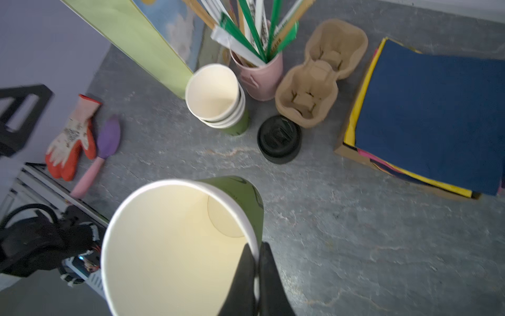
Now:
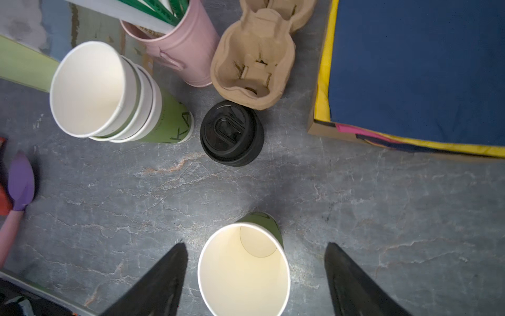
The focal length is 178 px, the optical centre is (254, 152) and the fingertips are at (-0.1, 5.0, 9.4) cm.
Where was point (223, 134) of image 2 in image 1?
[276, 138]
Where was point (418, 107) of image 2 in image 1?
[416, 151]
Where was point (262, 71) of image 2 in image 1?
[309, 100]
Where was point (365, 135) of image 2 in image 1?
[376, 161]
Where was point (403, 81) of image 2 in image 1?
[408, 131]
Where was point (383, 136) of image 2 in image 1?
[388, 164]
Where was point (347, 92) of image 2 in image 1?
[368, 129]
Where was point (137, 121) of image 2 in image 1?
[233, 117]
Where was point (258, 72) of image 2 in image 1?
[306, 100]
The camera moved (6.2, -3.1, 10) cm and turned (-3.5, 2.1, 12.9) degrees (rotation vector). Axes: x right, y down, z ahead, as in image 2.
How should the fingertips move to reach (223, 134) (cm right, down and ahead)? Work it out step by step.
In image 1: (276, 138)
Lens distortion: small
With the camera's turn undone = (276, 138) rotated by (3.5, -2.1, -12.9) degrees = (265, 123)
Parallax in x = 265 − 223 = 42 px
Pixels from centre = 265 − 254 = 11 px
Depth = (focal length × move right − pixels from centre × move ahead) / parallax = (178 × 6.2 − 11 × 10) / 42 = (1103.6 − 110) / 42 = 993.6 / 42 = 23.7 cm
Right of the camera = (x − centre x) × depth / focal length = (223 − 254) × 23.7 / 178 = -4.1 cm
Down from the camera = (y − centre y) × depth / focal length = (134 − 152) × 23.7 / 178 = -2.4 cm
From the fingertips = (right, down, depth) − fingertips = (-4.1, -2.4, 23.7) − (-0.1, 5.0, 9.4) = (-4.0, -7.4, 14.3) cm
Would closing now pinch that exact spot? no
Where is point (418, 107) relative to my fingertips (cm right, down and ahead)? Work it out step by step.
In image 1: (416, 151)
Lens distortion: small
With the camera's turn undone = (416, 151) rotated by (3.5, -2.1, -12.9) degrees = (400, 106)
Parallax in x = 400 − 418 = -18 px
Pixels from centre = 400 − 254 = 146 px
Depth = (focal length × move right − pixels from centre × move ahead) / parallax = (178 × 6.2 − 146 × 10) / (-18) = (1103.6 − 1460) / (-18) = -356.4 / (-18) = 19.8 cm
Right of the camera ≈ 18.3 cm
Down from the camera ≈ -4.7 cm
From the fingertips = (right, down, depth) − fingertips = (18.3, -4.7, 19.8) − (-0.1, 5.0, 9.4) = (18.4, -9.7, 10.4) cm
Would closing now pinch that exact spot? no
